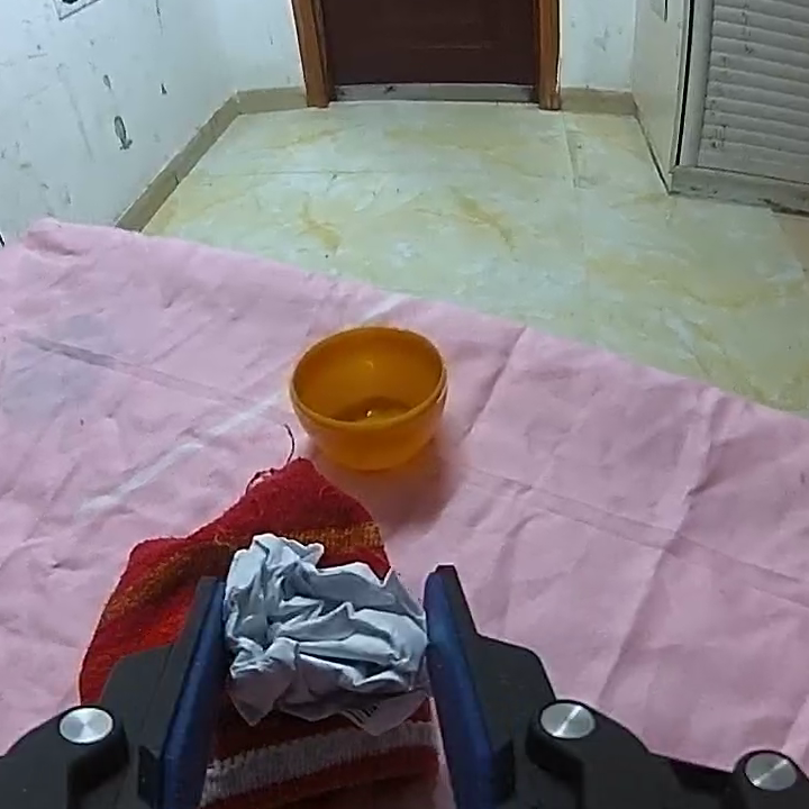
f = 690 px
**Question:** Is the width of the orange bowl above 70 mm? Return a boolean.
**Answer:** False

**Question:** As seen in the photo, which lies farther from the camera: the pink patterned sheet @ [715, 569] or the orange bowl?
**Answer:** orange bowl

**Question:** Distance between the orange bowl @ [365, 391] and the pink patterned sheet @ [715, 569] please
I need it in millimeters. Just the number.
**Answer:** 103

